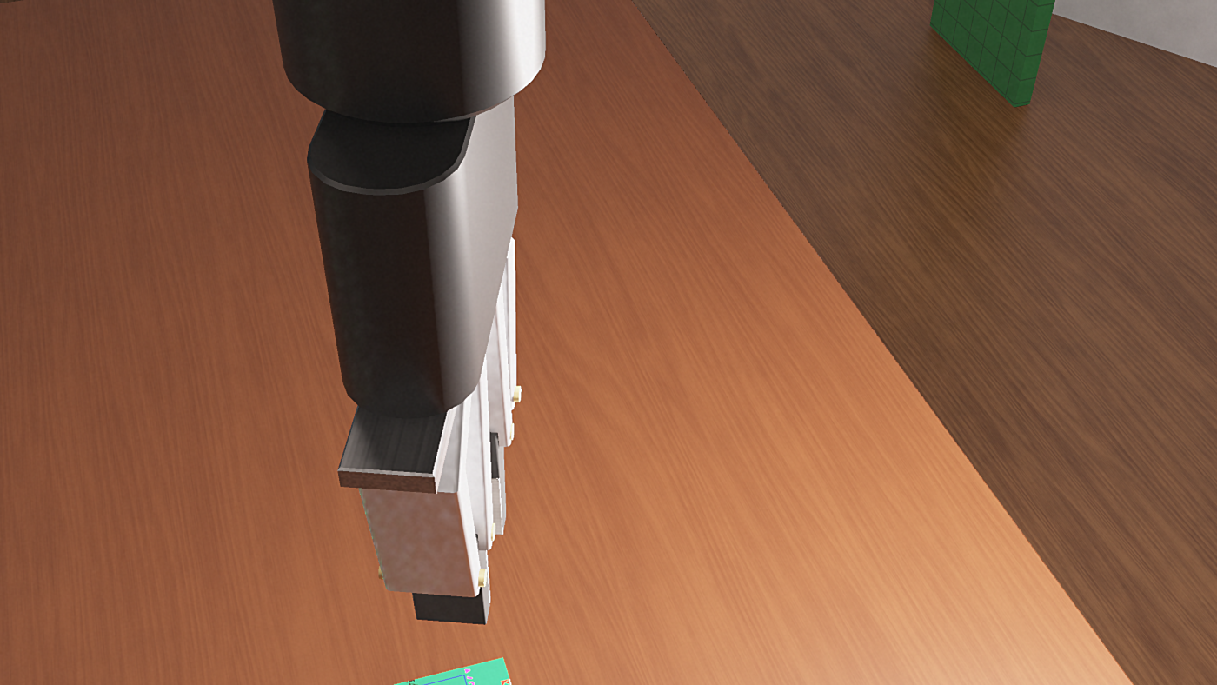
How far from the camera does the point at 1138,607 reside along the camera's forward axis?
176.2cm

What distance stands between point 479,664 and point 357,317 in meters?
0.547

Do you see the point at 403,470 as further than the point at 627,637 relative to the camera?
No

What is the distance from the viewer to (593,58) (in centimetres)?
132.3

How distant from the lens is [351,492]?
910 millimetres

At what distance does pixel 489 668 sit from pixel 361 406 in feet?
1.712

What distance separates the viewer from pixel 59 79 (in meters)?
1.284

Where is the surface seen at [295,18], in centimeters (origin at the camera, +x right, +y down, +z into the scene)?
(-5.9, -6.1, 26.2)

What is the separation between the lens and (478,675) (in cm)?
78.8

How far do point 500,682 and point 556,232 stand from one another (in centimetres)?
43.7

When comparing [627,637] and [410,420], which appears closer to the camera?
[410,420]

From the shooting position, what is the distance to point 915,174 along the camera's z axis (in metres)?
2.465

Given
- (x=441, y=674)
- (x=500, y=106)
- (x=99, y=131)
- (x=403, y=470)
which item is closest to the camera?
(x=403, y=470)

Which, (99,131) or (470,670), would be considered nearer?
(470,670)

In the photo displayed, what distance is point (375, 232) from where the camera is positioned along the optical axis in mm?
263

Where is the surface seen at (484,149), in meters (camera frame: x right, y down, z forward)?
(-0.026, -0.040, 0.291)

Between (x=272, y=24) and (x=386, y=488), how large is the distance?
3.810 feet

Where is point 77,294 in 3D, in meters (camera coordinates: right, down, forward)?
(-0.401, -0.036, 1.056)

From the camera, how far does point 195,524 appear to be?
2.915 feet

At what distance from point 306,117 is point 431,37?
102.2cm

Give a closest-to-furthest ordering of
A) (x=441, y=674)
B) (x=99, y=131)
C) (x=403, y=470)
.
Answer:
(x=403, y=470), (x=441, y=674), (x=99, y=131)

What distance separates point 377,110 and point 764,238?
86.8 cm

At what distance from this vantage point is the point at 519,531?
2.911ft
